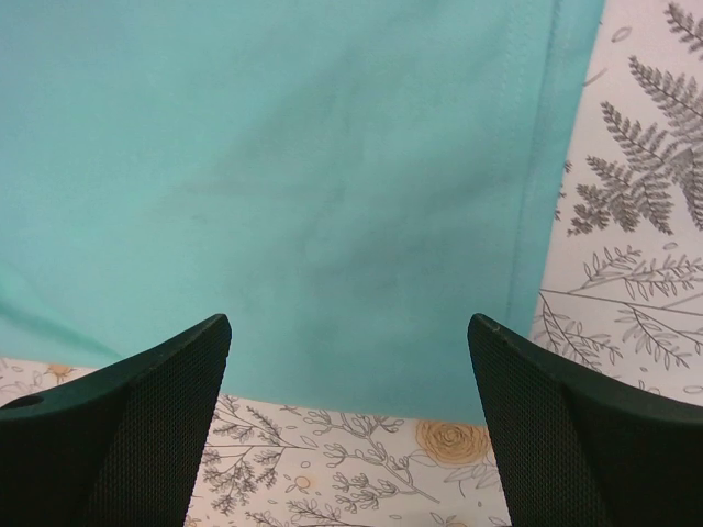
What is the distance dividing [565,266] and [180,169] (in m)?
0.187

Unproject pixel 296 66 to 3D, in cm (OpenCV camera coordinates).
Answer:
(-2.4, -8.8, 18.7)

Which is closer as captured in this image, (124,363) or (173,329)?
(124,363)

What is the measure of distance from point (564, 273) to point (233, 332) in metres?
0.168

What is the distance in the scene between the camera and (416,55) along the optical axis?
0.581 feet

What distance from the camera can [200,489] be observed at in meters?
0.275

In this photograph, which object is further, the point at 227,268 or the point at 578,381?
the point at 227,268

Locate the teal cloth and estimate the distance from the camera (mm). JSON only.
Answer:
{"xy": [330, 164], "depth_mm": 197}

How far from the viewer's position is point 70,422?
66 mm

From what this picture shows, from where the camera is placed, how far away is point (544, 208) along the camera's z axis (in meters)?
0.186

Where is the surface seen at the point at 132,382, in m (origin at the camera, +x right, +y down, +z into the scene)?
(-0.044, 0.023, 0.087)

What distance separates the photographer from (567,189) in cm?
18.2

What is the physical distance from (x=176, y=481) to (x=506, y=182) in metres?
0.163

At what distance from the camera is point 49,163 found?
22.4cm

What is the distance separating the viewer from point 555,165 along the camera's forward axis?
18.0 centimetres

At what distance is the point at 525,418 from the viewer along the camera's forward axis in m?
0.100

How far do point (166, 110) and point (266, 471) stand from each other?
0.210 metres

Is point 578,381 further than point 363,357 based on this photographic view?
No
